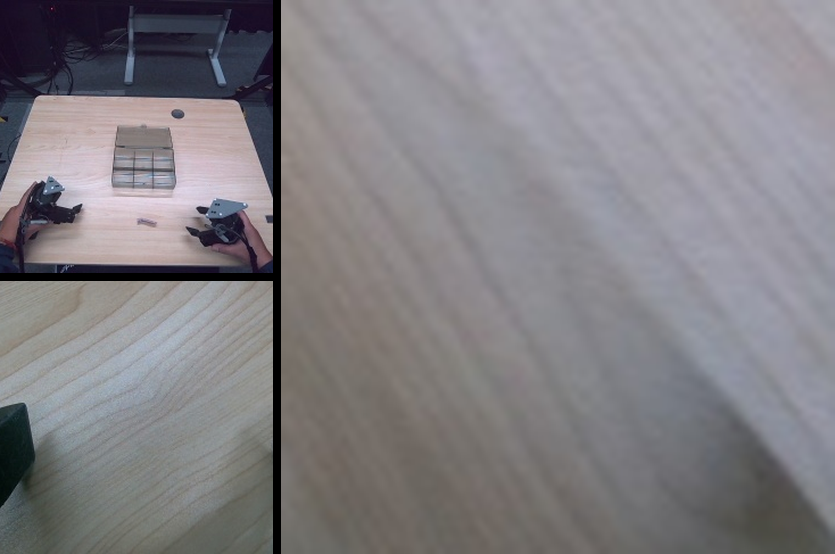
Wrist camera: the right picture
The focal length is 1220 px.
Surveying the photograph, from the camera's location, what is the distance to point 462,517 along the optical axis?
11.8 centimetres

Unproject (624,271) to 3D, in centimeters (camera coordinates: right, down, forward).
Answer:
(0.7, -0.1, 12.9)

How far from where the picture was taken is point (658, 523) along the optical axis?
119 millimetres

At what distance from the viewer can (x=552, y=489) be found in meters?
0.12

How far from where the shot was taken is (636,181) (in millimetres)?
133

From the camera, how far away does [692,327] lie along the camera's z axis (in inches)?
5.02

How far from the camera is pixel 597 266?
0.13 metres

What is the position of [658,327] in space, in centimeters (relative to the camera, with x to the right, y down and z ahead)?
(1.0, 0.5, 12.7)

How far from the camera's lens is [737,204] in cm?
13.4

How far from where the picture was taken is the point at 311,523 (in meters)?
0.12

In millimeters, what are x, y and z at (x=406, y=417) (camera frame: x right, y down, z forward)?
(-15, 14, 121)

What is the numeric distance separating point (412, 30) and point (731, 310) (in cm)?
4.8

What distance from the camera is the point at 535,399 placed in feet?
0.40
